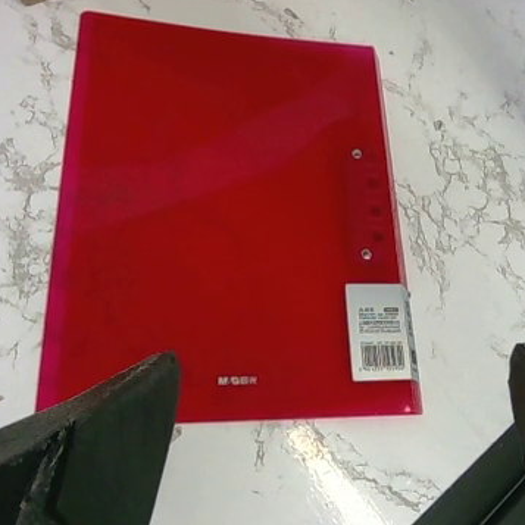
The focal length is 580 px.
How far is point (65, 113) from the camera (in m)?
0.41
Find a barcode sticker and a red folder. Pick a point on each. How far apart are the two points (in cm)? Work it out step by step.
Barcode sticker: pixel (377, 308), depth: about 41.1 cm
Red folder: pixel (227, 209), depth: about 41.3 cm
Gap across the image: about 12.8 cm
Depth gap = 41.3 - 41.1 = 0.2 cm
Straight-line distance = sqrt(gap across the image^2 + depth gap^2) = sqrt(12.8^2 + 0.2^2) = 12.8 cm
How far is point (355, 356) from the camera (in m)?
0.40
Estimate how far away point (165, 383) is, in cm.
13.9
